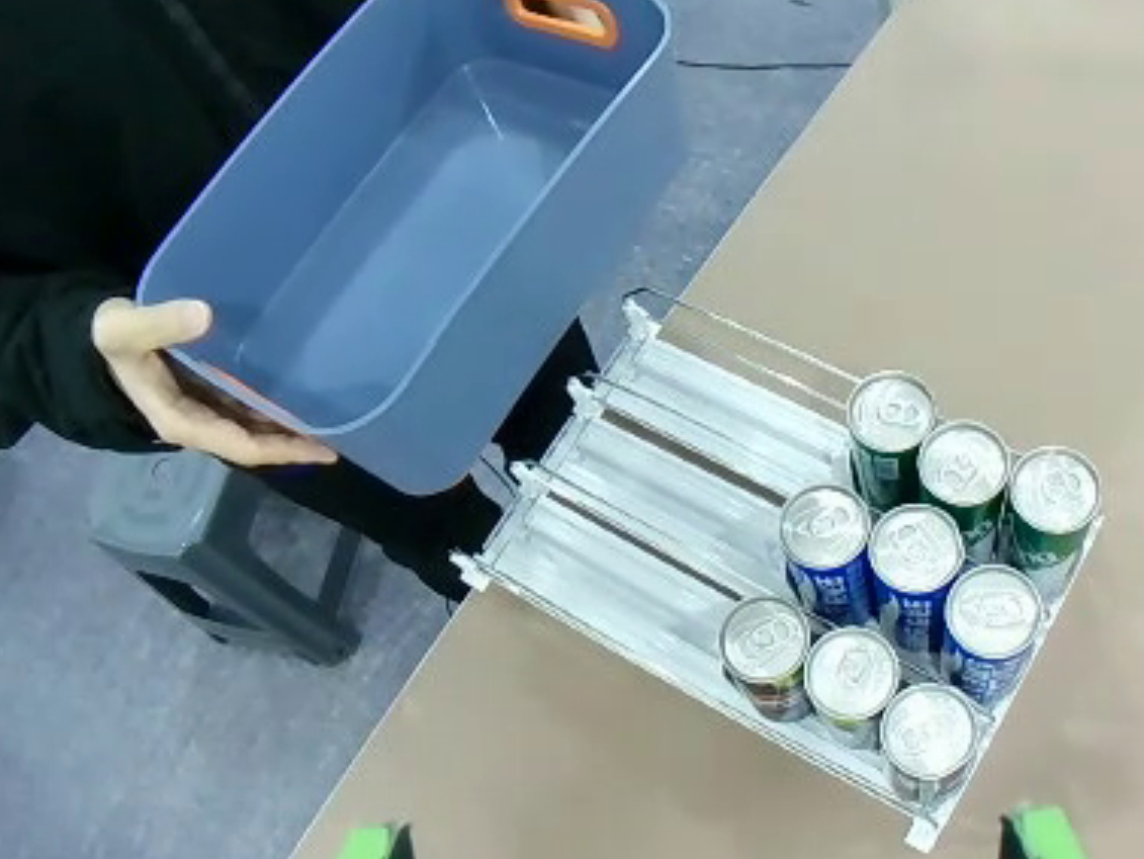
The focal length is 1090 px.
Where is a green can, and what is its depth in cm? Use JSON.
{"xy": [960, 459], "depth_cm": 59.9}
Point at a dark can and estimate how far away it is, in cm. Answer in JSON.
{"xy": [823, 520], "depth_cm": 60.2}
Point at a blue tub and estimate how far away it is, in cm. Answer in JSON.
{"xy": [408, 232], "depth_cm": 61.4}
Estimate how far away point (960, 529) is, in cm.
62.2
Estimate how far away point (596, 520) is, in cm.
77.8
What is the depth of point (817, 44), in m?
2.125
